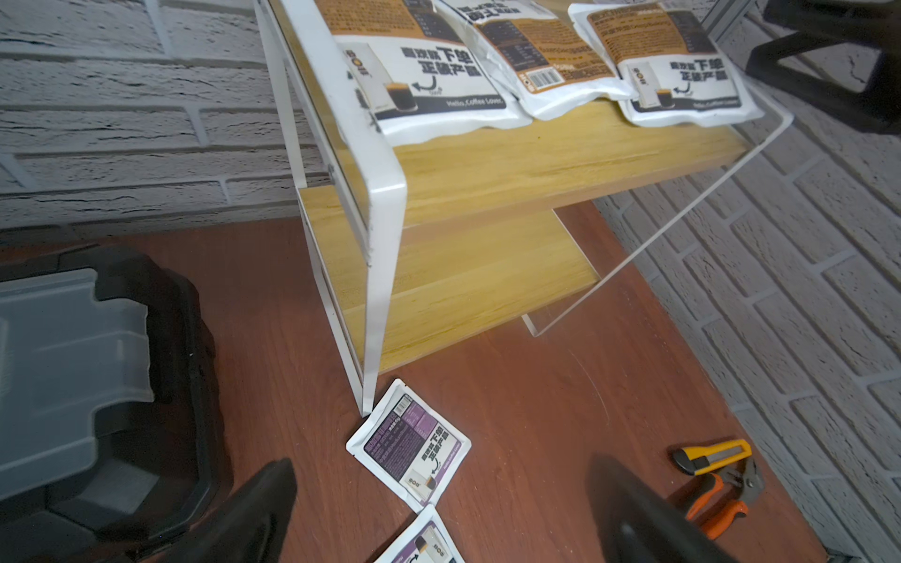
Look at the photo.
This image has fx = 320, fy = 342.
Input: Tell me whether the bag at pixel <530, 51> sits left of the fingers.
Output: No
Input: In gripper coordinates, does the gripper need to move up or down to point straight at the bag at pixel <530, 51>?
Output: Up
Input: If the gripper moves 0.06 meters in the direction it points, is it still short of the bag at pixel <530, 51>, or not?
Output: Yes
